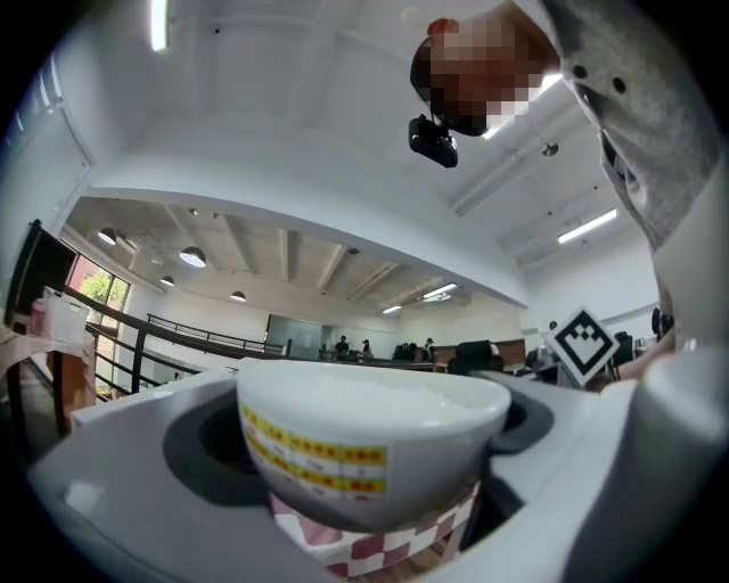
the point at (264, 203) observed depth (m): 1.37
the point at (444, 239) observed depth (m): 2.35
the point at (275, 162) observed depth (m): 1.54
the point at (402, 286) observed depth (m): 5.95
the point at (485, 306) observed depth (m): 4.89
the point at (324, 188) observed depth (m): 1.70
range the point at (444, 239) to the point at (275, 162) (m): 2.43
